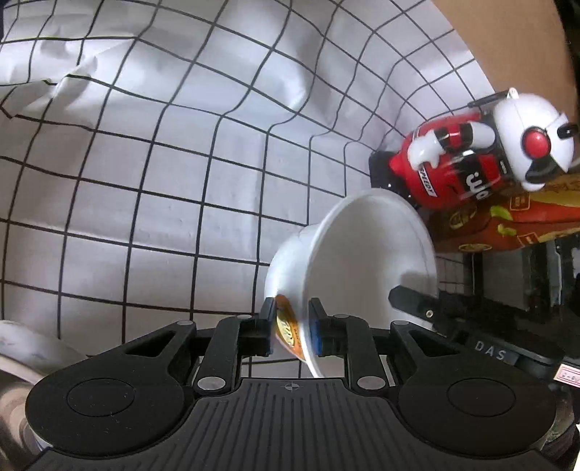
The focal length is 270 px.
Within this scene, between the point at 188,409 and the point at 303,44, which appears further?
the point at 303,44

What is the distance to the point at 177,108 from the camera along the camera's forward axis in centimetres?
17.0

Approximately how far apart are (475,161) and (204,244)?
0.238 m

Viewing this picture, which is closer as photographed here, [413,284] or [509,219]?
[413,284]

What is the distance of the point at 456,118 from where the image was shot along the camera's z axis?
0.628 ft

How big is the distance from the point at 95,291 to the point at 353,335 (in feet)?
0.505

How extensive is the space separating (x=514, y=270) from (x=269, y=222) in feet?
1.423

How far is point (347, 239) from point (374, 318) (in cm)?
6.8

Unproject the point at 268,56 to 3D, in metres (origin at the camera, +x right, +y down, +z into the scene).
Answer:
(-0.016, -0.134, 0.164)

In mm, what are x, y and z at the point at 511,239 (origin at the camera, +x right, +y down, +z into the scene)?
(263, -2, 245)

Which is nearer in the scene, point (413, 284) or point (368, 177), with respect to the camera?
point (413, 284)

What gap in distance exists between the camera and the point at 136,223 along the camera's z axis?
0.159 m

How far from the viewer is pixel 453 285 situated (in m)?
0.398

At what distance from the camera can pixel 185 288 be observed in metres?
0.172

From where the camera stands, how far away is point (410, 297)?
190mm

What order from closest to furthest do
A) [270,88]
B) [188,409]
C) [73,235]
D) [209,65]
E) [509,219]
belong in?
[188,409], [73,235], [209,65], [270,88], [509,219]

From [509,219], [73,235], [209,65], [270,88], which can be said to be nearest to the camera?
[73,235]

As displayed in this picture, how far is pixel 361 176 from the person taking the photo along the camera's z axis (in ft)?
0.957

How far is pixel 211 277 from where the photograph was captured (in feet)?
0.603

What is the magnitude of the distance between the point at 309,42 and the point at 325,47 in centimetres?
2.3

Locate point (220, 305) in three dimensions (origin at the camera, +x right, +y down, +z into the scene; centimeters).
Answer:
(-5.0, 4.6, 18.5)

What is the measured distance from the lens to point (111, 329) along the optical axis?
14.0 centimetres

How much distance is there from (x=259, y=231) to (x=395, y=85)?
0.218 meters
